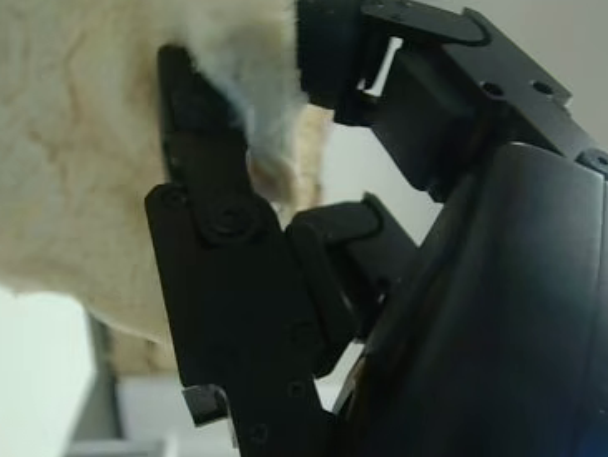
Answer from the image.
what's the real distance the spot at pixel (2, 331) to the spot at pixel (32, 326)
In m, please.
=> 0.062 m
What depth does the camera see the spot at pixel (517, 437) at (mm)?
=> 50 mm
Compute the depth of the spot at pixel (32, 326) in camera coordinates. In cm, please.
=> 48.6 cm
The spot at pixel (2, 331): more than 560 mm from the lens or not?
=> No
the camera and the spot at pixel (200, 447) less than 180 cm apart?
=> No
